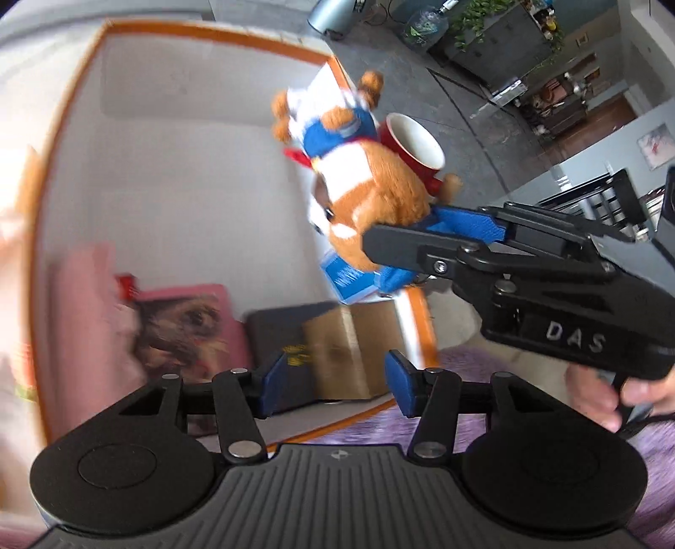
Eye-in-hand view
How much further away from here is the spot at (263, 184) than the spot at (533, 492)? 235 mm.
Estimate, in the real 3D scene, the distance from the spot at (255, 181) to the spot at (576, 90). 5382 mm.
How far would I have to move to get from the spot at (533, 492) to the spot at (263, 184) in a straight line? 289 mm.
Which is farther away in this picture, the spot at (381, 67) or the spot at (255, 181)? The spot at (381, 67).
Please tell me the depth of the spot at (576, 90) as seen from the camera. 3035 mm.
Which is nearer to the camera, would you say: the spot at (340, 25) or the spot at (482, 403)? The spot at (482, 403).
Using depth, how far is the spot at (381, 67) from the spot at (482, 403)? 1877 mm.
